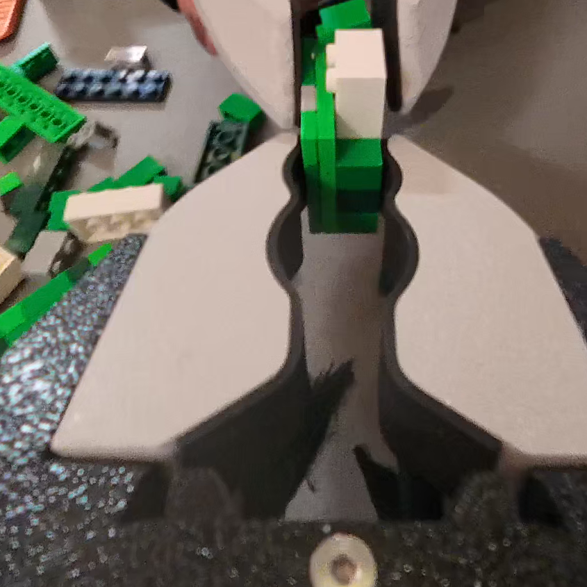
From the viewpoint of this photo, the point at (529, 435) is 7 cm away.
The point at (528, 419) has a depth from the camera of 7 cm.
The distance of the point at (288, 412) from the point at (524, 417) is about 3 cm.
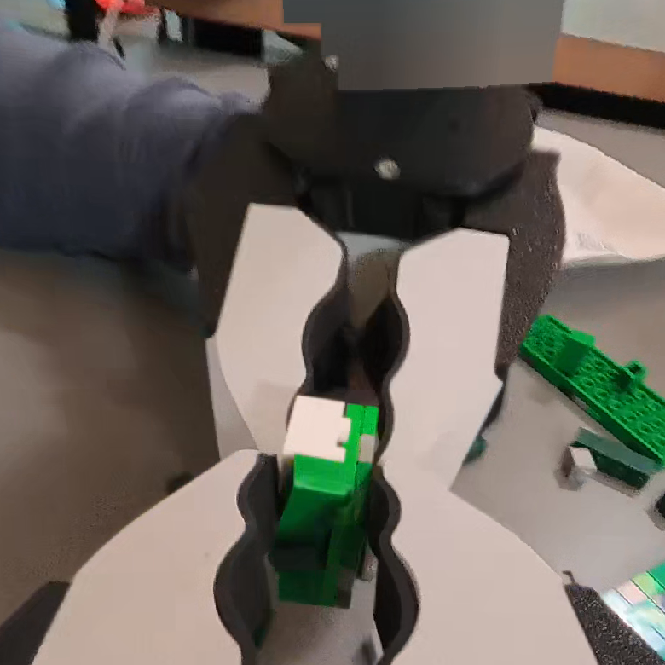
From the viewpoint of this photo, the point at (96, 106) is 30 cm away.
The point at (231, 339) has a depth from the camera of 17 cm.
The distance of the point at (194, 582) from the point at (231, 339) is about 9 cm.
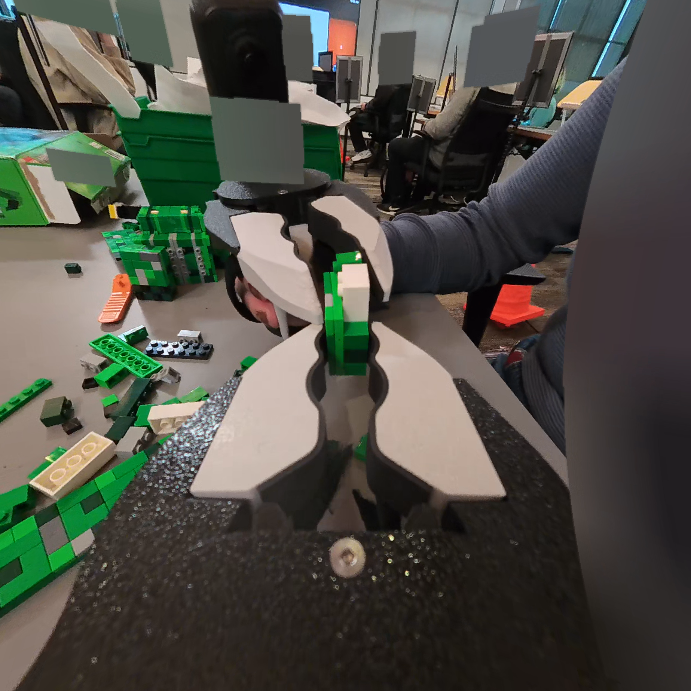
From the viewpoint of this photo, the point at (52, 579) is 13 cm away.
The point at (489, 158) has a depth from the camera of 231 cm.
The distance of the point at (52, 579) from the point at (489, 158) is about 293 cm.
